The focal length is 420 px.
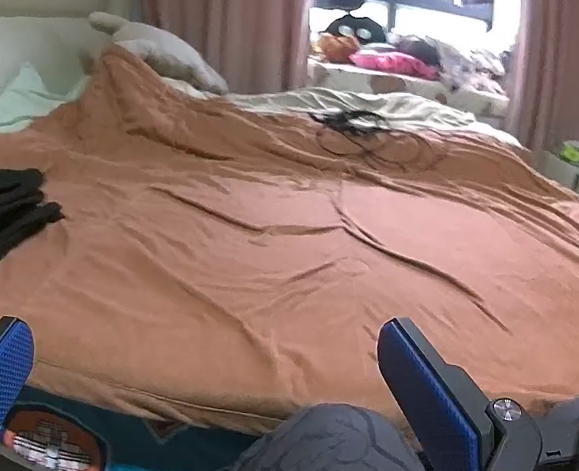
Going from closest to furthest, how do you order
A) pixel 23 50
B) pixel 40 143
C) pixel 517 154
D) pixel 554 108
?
pixel 40 143 < pixel 23 50 < pixel 517 154 < pixel 554 108

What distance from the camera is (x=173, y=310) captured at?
0.478 meters

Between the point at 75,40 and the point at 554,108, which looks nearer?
the point at 75,40

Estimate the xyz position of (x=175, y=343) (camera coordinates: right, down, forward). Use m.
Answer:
(-0.119, 0.119, 0.429)

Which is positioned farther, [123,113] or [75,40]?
[75,40]

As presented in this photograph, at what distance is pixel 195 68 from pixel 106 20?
388 mm

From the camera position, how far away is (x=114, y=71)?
1.124 meters

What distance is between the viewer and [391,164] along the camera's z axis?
1.162 metres

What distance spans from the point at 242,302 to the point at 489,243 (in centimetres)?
53.0

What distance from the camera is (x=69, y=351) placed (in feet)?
1.268

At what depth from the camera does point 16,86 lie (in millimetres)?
1022

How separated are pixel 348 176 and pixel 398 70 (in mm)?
1277

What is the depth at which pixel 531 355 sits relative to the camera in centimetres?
45.5

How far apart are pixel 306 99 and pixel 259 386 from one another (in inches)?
55.54

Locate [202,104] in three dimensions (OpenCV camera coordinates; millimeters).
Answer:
(-262, -403, 1221)

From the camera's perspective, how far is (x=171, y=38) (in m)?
1.366

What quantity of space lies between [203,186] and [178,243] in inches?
11.55

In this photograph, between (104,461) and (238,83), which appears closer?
(104,461)

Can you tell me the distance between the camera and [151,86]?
1173 mm

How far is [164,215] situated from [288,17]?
4.798 feet

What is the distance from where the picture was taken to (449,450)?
3.20 inches

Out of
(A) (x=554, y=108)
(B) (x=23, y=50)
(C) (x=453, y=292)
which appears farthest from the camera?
(A) (x=554, y=108)

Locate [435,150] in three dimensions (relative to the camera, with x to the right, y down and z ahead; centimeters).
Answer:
(44.6, -23.9, 117.7)
